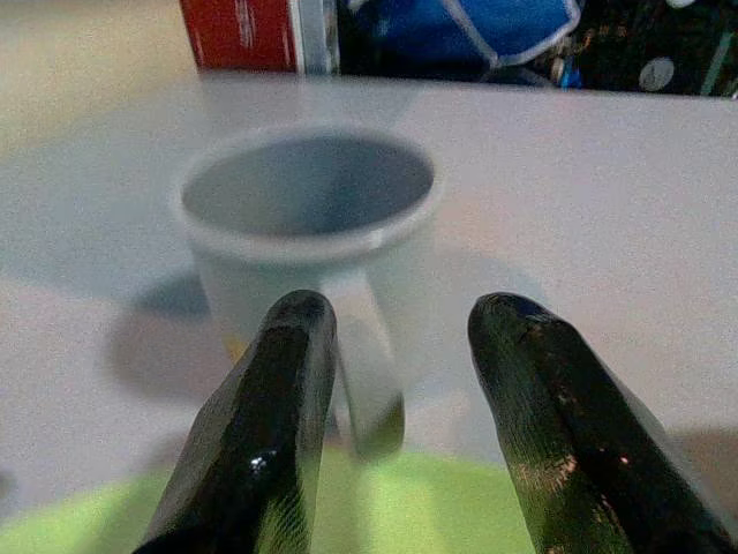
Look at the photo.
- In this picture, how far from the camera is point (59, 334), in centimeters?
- 20.1 cm
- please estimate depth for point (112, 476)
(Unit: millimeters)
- 146 mm
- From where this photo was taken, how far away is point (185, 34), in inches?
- 23.1 in
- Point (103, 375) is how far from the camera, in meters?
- 0.181 m
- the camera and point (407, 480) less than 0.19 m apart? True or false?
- true
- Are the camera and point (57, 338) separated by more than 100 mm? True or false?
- true
